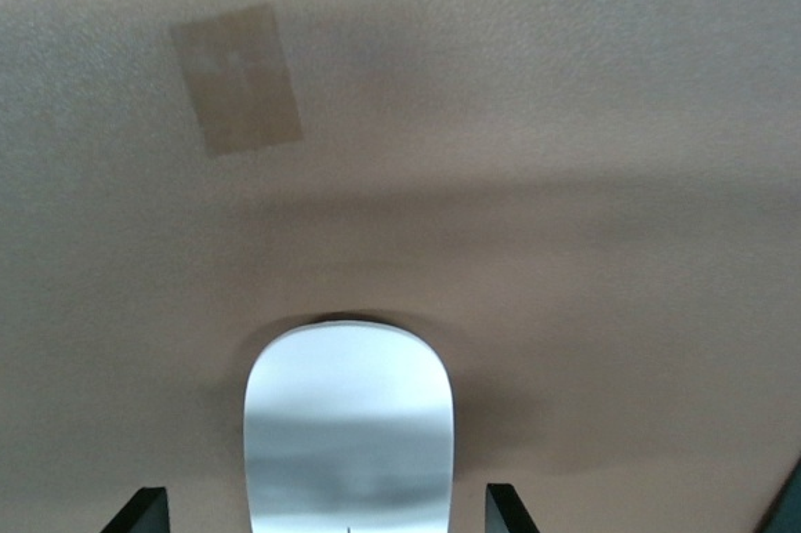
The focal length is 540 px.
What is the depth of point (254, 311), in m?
0.150
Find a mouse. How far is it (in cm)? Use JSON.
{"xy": [348, 424], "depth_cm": 14.9}
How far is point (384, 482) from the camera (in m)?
0.154
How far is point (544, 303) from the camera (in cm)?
14.7
